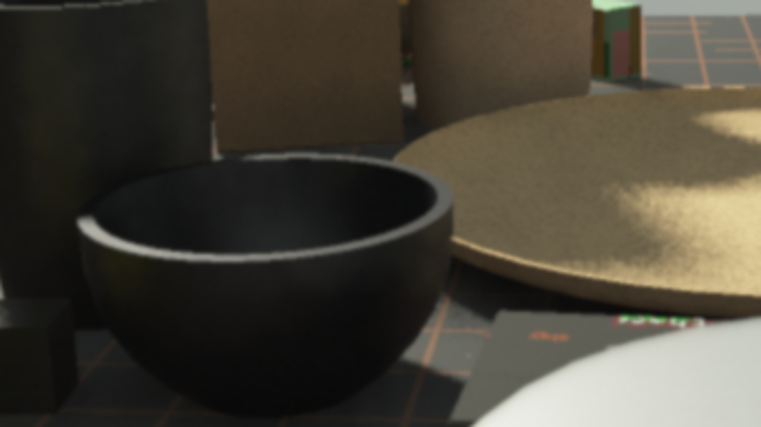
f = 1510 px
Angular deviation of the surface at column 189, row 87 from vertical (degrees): 1
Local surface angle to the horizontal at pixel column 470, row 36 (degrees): 88
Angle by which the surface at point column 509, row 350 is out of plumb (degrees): 90
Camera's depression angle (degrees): 17
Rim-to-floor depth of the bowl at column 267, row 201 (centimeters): 5
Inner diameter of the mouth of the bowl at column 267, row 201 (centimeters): 9
